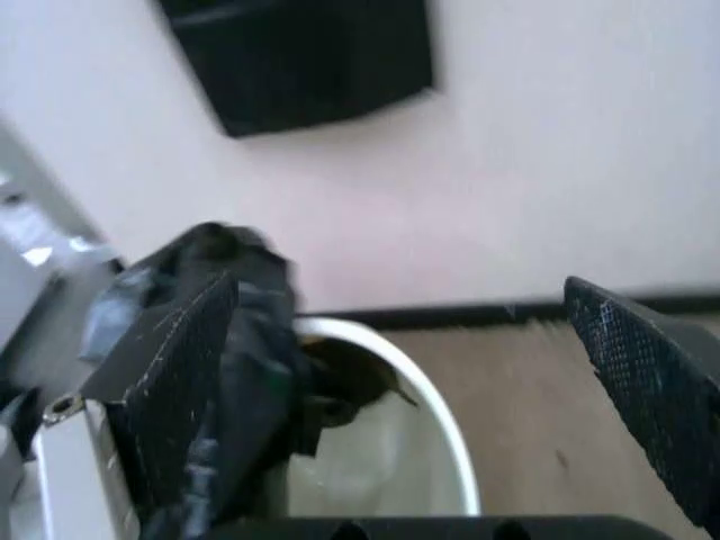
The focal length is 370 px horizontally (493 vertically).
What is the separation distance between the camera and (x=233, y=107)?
0.472 m

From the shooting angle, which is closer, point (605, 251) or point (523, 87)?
point (523, 87)

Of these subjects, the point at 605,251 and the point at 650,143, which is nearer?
the point at 650,143

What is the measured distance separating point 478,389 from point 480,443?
7.3 cm

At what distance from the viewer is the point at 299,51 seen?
40.3 cm

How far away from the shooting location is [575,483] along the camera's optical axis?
53.9 centimetres

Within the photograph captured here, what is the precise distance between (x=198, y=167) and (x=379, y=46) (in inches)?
13.45

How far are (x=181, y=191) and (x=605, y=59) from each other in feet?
2.017

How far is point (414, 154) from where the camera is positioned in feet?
1.623

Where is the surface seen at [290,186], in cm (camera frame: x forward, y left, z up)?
(57.1, 10.3, 9.9)

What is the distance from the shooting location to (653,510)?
0.496 m

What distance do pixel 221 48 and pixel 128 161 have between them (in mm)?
284

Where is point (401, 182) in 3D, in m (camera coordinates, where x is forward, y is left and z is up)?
(0.527, -0.064, 0.095)

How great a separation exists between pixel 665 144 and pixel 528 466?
383mm

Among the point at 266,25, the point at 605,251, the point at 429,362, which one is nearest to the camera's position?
the point at 266,25

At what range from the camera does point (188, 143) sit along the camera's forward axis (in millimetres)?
552

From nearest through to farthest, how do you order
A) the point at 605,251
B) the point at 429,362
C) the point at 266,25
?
the point at 266,25
the point at 605,251
the point at 429,362

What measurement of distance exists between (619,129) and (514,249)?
183mm

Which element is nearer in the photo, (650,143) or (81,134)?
(650,143)

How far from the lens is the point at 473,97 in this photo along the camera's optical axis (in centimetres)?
43.1

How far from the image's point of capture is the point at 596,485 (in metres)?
0.529

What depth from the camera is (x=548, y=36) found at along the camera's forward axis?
376mm

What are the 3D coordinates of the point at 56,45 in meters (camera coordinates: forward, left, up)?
(0.486, 0.404, 0.227)
